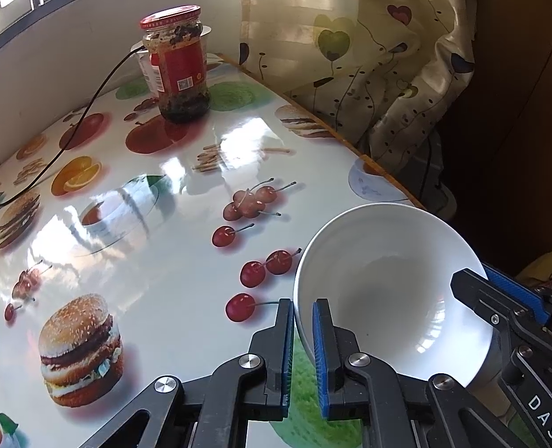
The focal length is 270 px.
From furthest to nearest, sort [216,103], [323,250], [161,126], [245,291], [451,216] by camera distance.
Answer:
[451,216]
[216,103]
[161,126]
[245,291]
[323,250]

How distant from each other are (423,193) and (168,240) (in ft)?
1.833

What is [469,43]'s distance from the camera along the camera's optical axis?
0.269 metres

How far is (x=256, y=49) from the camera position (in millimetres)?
385

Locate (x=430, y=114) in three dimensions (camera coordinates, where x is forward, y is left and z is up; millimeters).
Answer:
(377, -255, 189)

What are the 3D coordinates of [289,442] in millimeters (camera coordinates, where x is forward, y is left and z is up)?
(124, -5, -130)

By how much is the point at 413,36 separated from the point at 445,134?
1.550 feet

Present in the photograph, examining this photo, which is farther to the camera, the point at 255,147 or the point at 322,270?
the point at 255,147

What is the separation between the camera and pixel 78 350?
150 millimetres

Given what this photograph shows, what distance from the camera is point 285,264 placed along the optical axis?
192 millimetres

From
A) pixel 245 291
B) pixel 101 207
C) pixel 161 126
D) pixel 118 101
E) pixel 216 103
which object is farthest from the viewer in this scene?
pixel 118 101

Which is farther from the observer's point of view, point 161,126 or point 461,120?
point 461,120

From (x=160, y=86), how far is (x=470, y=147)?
2.746 ft

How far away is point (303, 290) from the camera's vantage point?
12.4 cm

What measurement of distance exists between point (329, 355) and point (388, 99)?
0.451 metres

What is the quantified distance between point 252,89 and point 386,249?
29.2 centimetres

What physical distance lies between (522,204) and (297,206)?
2.642ft

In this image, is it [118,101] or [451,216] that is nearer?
[118,101]

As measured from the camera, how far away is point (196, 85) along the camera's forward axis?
10.70 inches

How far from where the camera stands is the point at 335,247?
142 millimetres

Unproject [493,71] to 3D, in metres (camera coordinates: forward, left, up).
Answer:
(0.484, -0.588, 0.444)

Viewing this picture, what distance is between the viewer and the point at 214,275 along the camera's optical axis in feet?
0.618

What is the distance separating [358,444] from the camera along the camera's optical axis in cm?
12.0
